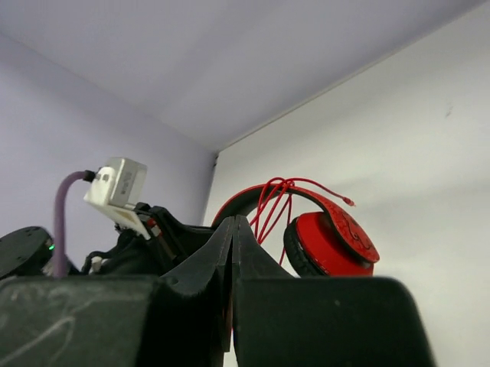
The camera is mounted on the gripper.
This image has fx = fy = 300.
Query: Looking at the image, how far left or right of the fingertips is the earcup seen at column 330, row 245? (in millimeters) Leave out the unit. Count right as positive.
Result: 75
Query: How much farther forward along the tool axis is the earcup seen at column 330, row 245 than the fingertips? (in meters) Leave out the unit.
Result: 0.042
